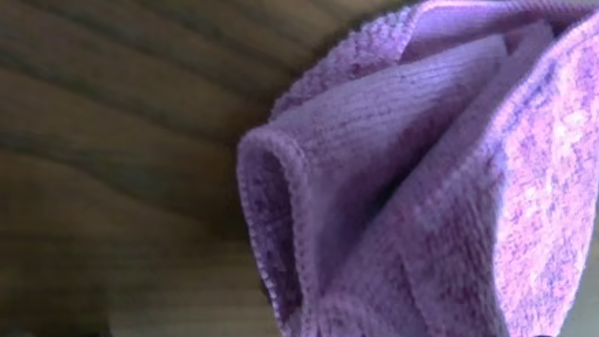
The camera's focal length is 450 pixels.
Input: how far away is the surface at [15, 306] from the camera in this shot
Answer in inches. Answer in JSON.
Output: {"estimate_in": 3.4}
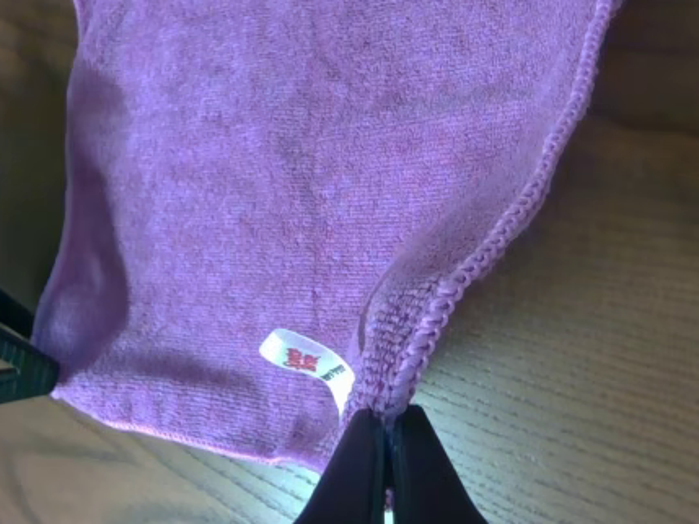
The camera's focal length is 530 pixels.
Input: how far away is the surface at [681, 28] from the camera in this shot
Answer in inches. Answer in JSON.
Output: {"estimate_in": 6.5}
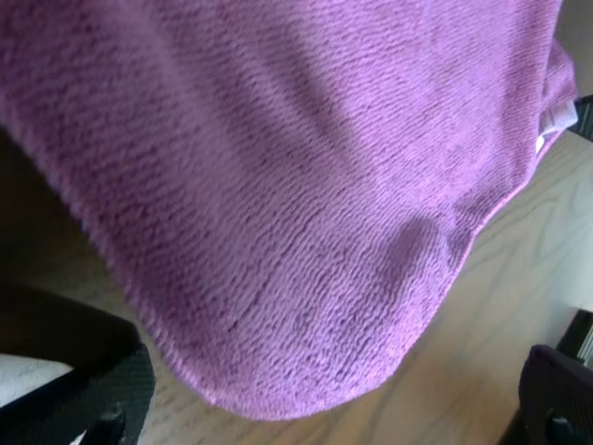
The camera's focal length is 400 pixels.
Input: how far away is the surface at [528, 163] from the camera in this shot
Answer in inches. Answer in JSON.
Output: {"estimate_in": 8.3}
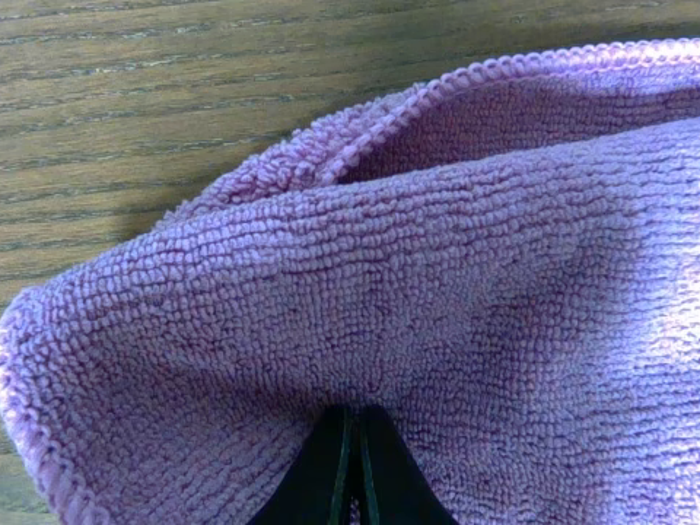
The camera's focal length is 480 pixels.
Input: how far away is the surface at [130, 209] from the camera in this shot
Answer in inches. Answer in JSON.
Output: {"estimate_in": 3.9}
